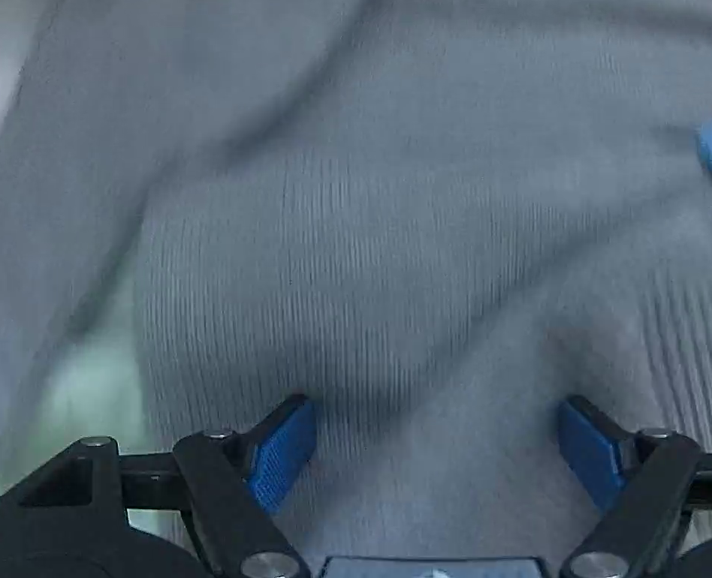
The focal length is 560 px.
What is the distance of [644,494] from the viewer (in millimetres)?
74

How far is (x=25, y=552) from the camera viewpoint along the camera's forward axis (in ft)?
0.211

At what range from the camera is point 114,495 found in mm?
80

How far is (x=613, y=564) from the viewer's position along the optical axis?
0.198ft

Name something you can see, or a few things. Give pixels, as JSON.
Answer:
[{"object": "grey sweater", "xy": [425, 127]}]

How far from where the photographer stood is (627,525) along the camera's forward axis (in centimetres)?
6.8

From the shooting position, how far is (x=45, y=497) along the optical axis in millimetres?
83

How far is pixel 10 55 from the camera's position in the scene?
0.240 metres

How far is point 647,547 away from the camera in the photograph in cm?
6.2
